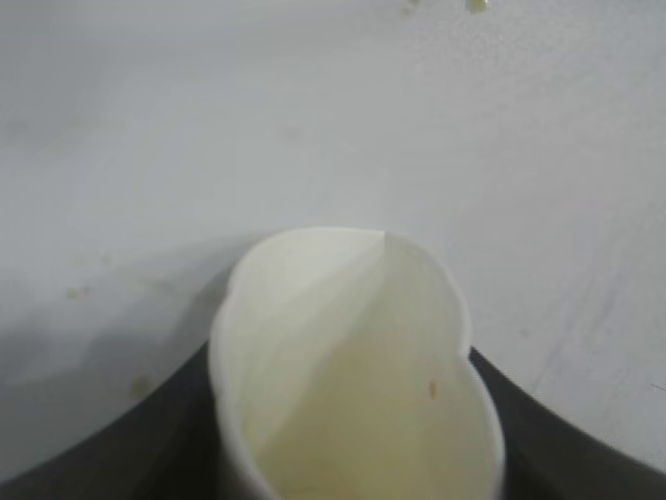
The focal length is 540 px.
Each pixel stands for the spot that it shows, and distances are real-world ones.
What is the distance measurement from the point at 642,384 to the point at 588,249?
0.047m

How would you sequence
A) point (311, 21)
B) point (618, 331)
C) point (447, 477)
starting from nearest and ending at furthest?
1. point (447, 477)
2. point (311, 21)
3. point (618, 331)

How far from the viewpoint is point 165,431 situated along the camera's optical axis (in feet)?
0.253

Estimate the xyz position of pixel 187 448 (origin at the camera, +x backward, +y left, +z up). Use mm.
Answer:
(-77, 22, -30)

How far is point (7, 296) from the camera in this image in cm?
13.4

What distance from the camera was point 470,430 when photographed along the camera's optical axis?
87mm

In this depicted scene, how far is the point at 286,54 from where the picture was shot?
12.5cm

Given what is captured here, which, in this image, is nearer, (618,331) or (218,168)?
(218,168)

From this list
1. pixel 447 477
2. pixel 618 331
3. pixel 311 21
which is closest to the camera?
pixel 447 477

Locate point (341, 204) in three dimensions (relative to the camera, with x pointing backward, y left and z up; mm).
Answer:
(-136, -1, 7)

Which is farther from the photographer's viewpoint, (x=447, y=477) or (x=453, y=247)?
(x=453, y=247)

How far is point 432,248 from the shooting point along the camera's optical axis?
141 millimetres

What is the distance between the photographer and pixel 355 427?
141 mm

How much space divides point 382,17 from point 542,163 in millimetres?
55

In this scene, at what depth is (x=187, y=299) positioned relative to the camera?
5.43 inches

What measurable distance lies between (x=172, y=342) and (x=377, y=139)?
0.075 metres

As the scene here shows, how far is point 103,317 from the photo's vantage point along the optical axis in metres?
0.138

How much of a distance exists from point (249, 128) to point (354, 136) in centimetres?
2.5

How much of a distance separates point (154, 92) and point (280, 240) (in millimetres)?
45

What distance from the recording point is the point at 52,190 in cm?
12.9

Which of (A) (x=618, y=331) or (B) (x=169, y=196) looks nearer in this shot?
(B) (x=169, y=196)

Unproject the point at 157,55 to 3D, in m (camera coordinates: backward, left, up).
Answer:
(-0.123, 0.041, 0.041)

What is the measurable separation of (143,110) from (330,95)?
44mm
